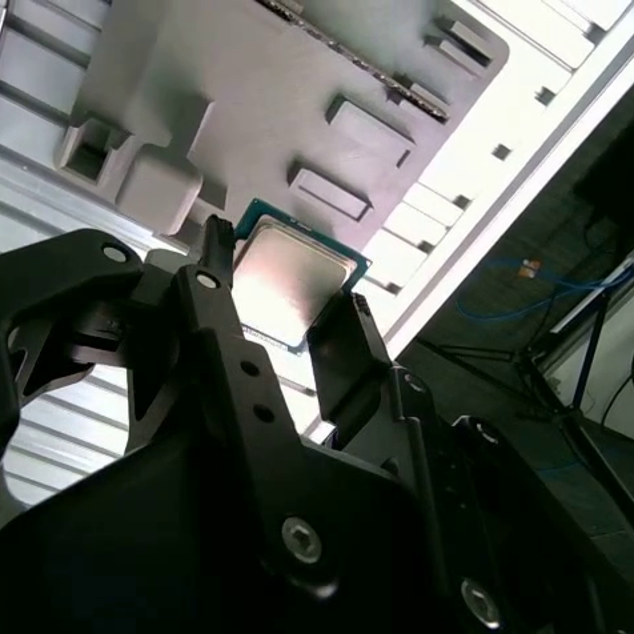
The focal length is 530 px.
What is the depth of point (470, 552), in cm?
7.5
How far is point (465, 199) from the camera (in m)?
0.368
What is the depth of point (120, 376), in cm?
46.1
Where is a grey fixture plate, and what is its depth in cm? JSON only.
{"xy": [273, 79], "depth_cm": 32.0}
